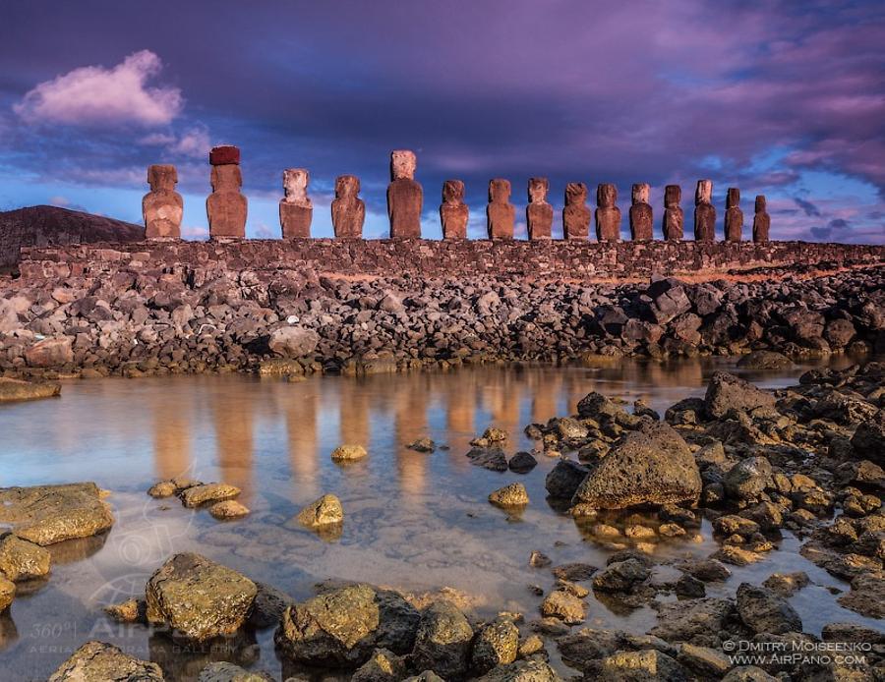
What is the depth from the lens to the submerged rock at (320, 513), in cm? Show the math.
Edge pixels: (297, 517), (343, 517)
Real size across the view ~ 28.3 cm
Apparent size = 343 - 297 = 46 px
Focal length ~ 740 px
Distance from the camera = focal length * real size / apparent size = 740 * 28.3 / 46 = 455.3 cm
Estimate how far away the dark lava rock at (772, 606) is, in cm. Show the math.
Edge pixels: (735, 603), (801, 621)
Real size across the view ~ 27.2 cm
Apparent size = sqrt((801 - 735)**2 + (621 - 603)**2) = 68 px
Distance from the camera = focal length * real size / apparent size = 740 * 27.2 / 68 = 296.0 cm
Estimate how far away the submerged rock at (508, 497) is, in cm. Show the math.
Edge pixels: (488, 501), (527, 493)
Real size across the view ~ 25.8 cm
Apparent size = sqrt((527 - 488)**2 + (501 - 493)**2) = 40 px
Distance from the camera = focal length * real size / apparent size = 740 * 25.8 / 40 = 477.3 cm
